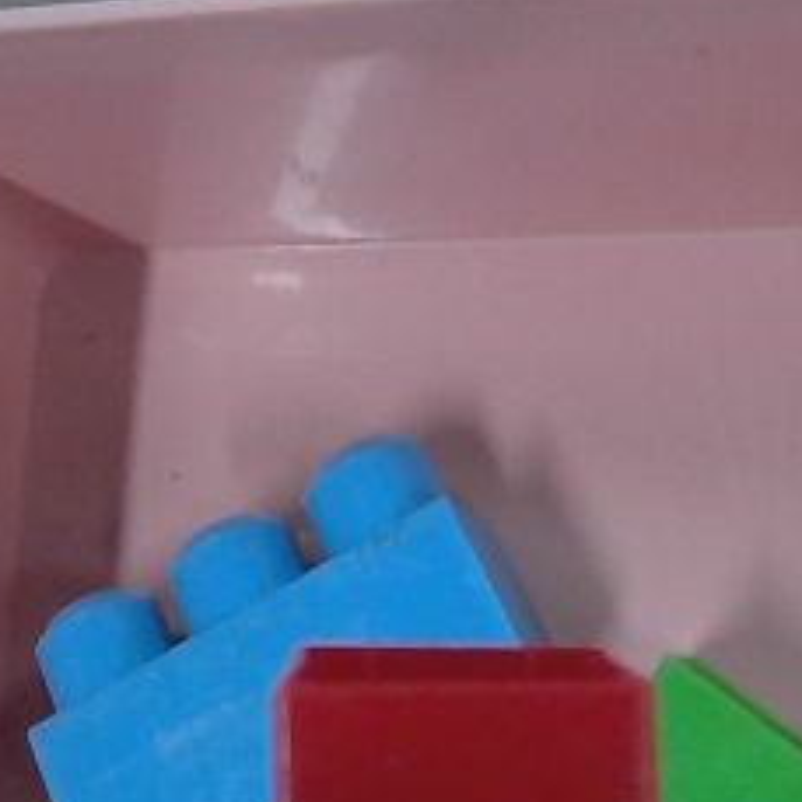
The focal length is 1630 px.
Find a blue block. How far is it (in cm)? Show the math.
Position in the image: (155, 754)
Edges: (51, 791), (490, 544)
Span in the image = √((490 − 51)² + (791 − 544)²) = 504 px
True span ≈ 9.6 cm
Distance from the camera = focal length × true span ÷ span in the image = 1630 × 9.6 ÷ 504 = 31.0 cm
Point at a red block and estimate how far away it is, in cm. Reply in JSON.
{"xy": [467, 789], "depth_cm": 14.0}
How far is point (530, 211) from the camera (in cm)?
33.0
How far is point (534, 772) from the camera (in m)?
0.140
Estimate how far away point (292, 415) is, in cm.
35.1
